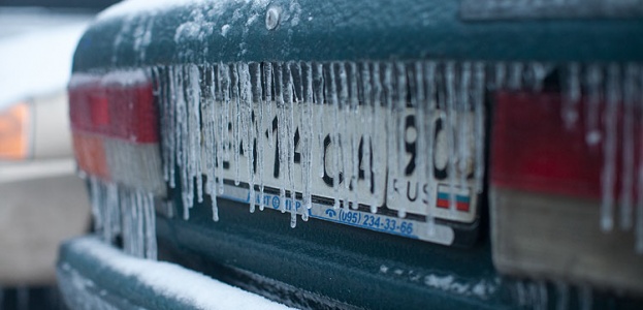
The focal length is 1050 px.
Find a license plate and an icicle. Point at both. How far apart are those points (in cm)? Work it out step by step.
License plate: pixel (365, 164), depth ≈ 117.1 cm
Icicle: pixel (430, 141), depth ≈ 109.4 cm
Gap in the image plane ≈ 6.9 cm
Depth gap = 117.1 − 109.4 = 7.7 cm
Straight-line distance = √(gap in the image plane² + depth gap²) = √(6.9² + 7.7²) = 10.3 cm
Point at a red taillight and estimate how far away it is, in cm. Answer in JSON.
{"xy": [117, 128], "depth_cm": 153.8}
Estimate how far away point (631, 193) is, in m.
0.95
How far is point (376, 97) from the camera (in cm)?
113.5
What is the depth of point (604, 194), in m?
0.97
